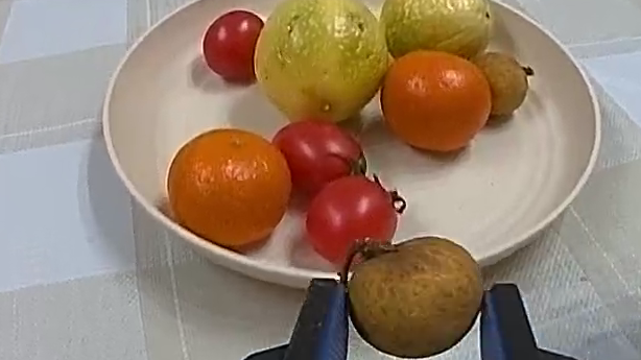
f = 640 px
### If the cream plate at column 490, row 197 were picked up and set down at the green-yellow fruit at column 322, row 51, which way would it have moved across the image: left or right?
left

### Which vertical direction in the image is the green-yellow fruit at column 322, row 51 from the cream plate at column 490, row 197? Answer up or down.
up

### how far and which way, in camera directions (left/right, up/down, forward/back), is the orange at column 229, row 178 from the cream plate at column 490, row 197? [inches] No need to be exact.
4in to the left, 0in up, 2in back

